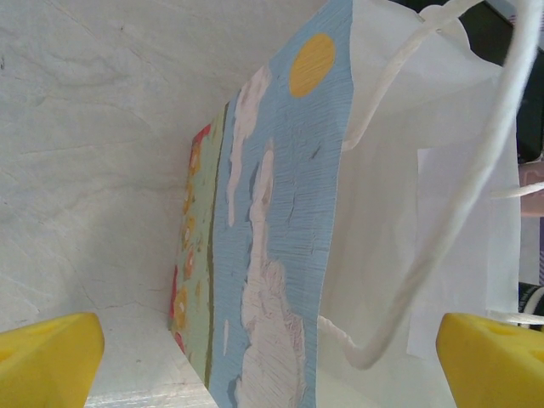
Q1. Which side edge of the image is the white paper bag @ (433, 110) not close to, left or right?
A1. left

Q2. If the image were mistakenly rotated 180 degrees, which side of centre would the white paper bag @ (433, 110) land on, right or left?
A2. left

